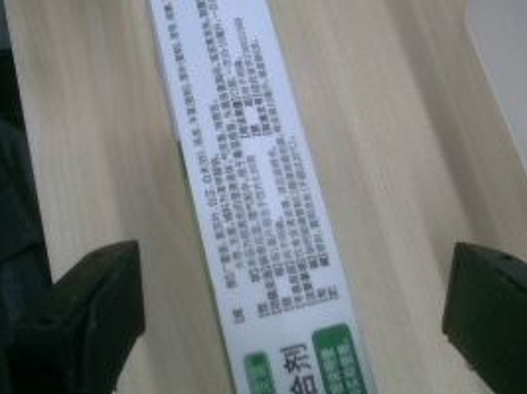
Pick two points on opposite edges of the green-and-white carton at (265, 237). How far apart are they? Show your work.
True size ≈ 2.6 cm
Endpoints: (206, 251), (331, 223)
Size in the image = √((331 - 206)² + (251 - 223)²) = 128 px
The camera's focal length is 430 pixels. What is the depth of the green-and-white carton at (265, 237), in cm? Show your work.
Depth = focal length · true size / size in the image = 430 · 2.6 / 128 = 8.7 cm
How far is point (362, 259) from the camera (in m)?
0.185
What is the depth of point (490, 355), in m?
0.086
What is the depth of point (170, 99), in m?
0.093
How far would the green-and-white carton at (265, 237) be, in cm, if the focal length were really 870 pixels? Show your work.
Depth = focal length · true size / size in the image = 870 · 2.6 / 128 = 17.7 cm
